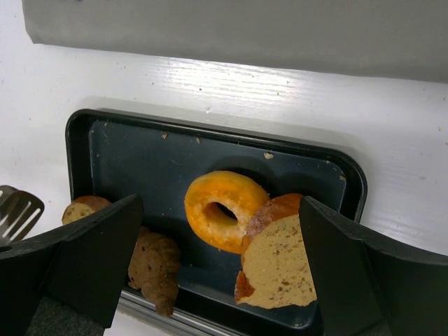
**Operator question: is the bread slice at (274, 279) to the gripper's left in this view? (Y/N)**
N

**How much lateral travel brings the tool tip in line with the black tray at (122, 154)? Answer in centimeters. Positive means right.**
-13.0

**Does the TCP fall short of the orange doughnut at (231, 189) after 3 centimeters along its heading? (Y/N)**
Y

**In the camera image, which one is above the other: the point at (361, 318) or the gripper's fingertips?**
the gripper's fingertips

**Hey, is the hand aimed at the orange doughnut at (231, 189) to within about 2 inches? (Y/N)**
N

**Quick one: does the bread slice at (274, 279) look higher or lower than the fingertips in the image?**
lower

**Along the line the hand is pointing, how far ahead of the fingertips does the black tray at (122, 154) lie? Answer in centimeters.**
14.8

